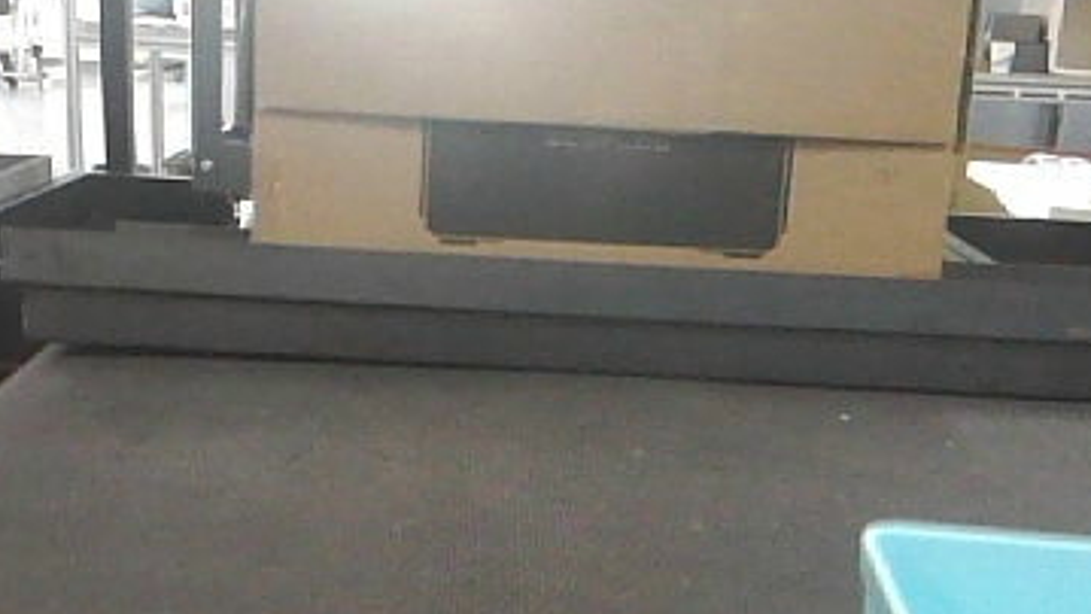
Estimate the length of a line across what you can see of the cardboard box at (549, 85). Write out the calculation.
Actual span ~ 46.6 cm
Edges: (255, 70), (962, 107)
Span in the image = sqrt((962 - 255)**2 + (107 - 70)**2) = 708 px
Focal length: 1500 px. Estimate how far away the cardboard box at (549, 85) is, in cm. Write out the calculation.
Depth = focal length * actual span / span in the image = 1500 * 46.6 / 708 = 98.7 cm
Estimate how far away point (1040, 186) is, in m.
2.427
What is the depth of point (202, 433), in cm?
86.2
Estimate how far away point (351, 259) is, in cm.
99.5
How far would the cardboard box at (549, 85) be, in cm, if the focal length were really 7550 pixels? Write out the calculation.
Depth = focal length * actual span / span in the image = 7550 * 46.6 / 708 = 496.9 cm
